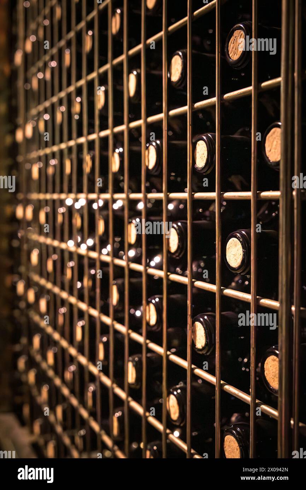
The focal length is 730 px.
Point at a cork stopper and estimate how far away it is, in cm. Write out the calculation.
Pixel: (273, 144)
Endpoints: (272, 161), (274, 127)
Size in pixels = √((274 - 272)² + (161 - 127)²) = 34 px
True size ≈ 1.9 cm
Depth = focal length × true size / size in pixels = 730 × 1.9 / 34 = 40.8 cm
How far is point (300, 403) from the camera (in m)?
0.401
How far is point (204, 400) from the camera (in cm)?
48.9
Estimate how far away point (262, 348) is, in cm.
43.6
